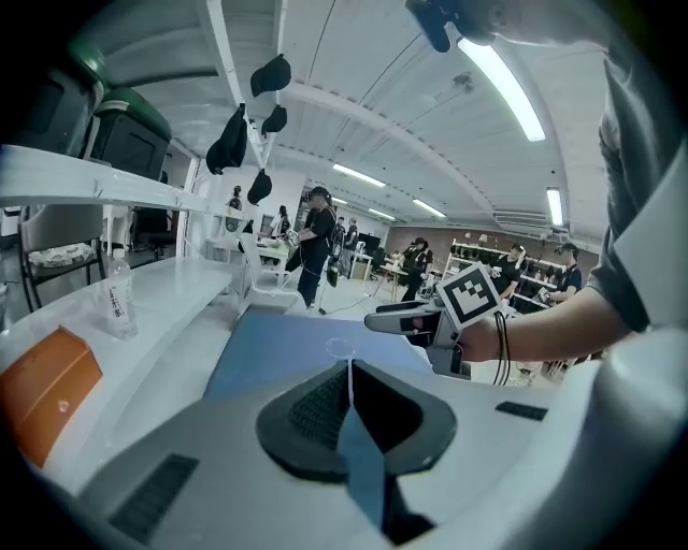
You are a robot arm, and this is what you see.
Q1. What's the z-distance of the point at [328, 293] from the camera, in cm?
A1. Roughly 302.5 cm from the viewpoint.

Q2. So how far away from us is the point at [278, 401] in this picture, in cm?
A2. I'd say 5.7 cm.

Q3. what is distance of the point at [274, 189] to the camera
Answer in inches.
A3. Close to 167.1 in.

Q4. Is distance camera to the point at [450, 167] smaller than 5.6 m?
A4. yes

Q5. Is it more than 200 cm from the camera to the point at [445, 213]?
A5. yes

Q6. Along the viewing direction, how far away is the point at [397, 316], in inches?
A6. Around 8.9 in.

